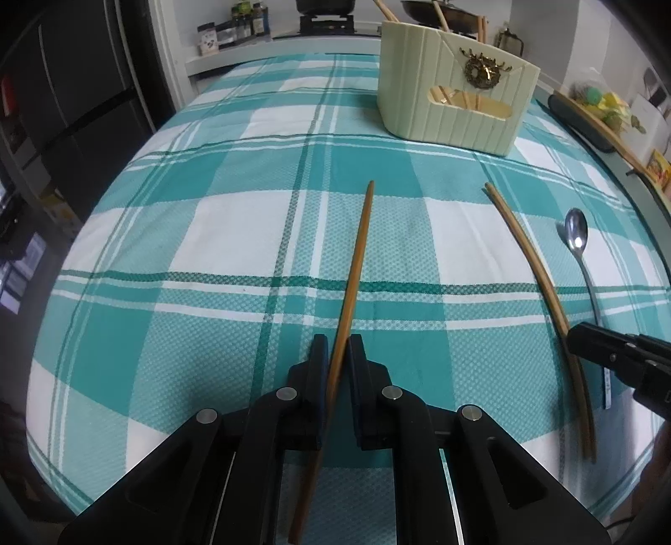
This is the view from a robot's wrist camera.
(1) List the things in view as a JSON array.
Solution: ["checked tablecloth", "wooden chopsticks", "metal spoon", "pale green utensil holder", "black gripper", "jars", "pan"]
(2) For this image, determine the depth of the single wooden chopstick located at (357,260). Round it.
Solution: Approximately 15 cm.
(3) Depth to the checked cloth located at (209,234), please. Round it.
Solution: Approximately 16 cm.
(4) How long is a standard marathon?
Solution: A standard marathon is about 42.2 kilometres long.
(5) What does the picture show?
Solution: A black gripper holds a wooden stick over a teal and white checked tablecloth, with more sticks, a spoon and a pale green holder nearby.
